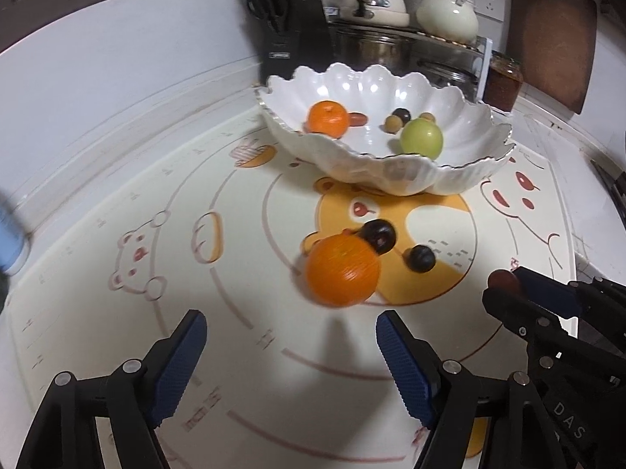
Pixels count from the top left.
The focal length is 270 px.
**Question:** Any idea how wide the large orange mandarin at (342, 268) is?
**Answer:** 4.5 cm

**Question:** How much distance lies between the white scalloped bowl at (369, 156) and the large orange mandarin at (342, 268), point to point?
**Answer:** 8.0 cm

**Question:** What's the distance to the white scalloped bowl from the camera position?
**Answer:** 16.8 cm

